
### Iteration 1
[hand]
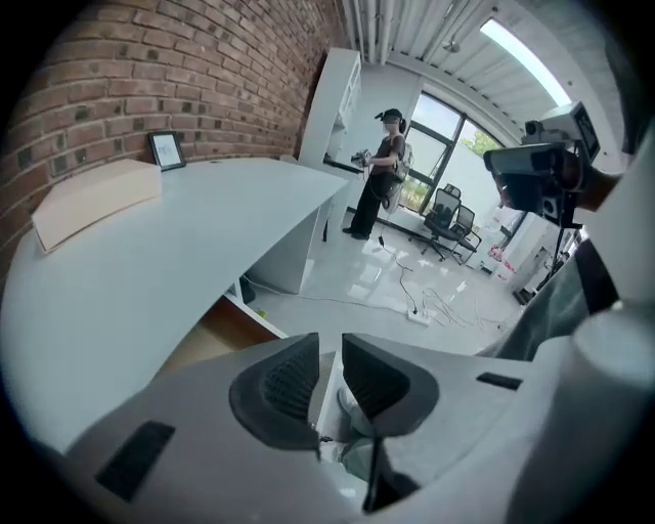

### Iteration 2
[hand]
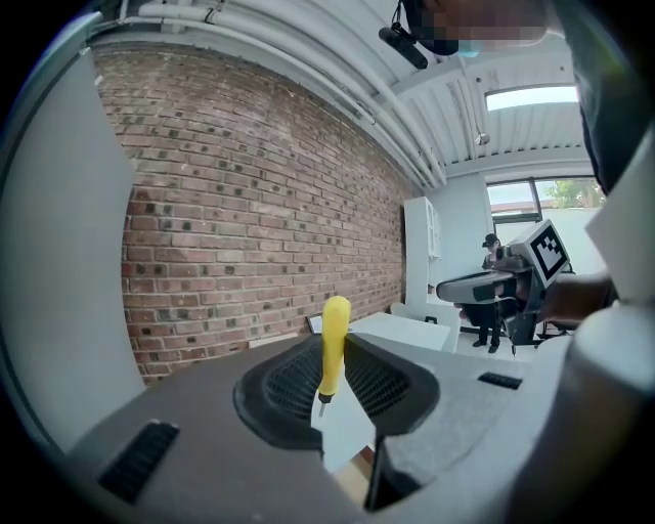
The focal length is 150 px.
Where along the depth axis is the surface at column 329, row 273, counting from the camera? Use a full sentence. The surface at column 329, row 273 sits 3.1 feet from the camera.
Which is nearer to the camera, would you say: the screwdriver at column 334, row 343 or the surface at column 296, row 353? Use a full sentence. Of the screwdriver at column 334, row 343 and the surface at column 296, row 353, the camera is closer to the surface at column 296, row 353.
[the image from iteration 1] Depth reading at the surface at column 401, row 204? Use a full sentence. Measured from the camera, the surface at column 401, row 204 is 9.1 feet away.
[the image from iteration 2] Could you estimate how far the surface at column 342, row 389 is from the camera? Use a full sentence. From where the picture was taken, the surface at column 342, row 389 is about 1.4 feet away.
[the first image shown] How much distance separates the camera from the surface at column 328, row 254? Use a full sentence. The surface at column 328, row 254 is at a depth of 4.8 feet.
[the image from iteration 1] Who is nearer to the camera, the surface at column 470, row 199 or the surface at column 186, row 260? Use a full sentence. Comparing the surface at column 470, row 199 with the surface at column 186, row 260, the nearer to the camera is the surface at column 186, row 260.
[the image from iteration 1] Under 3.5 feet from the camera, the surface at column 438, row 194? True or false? False.
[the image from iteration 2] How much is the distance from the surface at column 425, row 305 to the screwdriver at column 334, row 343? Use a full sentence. The segment joining the surface at column 425, row 305 and the screwdriver at column 334, row 343 has a length of 5.6 feet.
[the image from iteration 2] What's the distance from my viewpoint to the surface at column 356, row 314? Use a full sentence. The distance between the lens and the surface at column 356, row 314 is 3.7 feet.
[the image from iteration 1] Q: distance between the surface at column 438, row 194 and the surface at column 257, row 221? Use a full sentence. The surface at column 438, row 194 and the surface at column 257, row 221 are 9.6 feet apart.
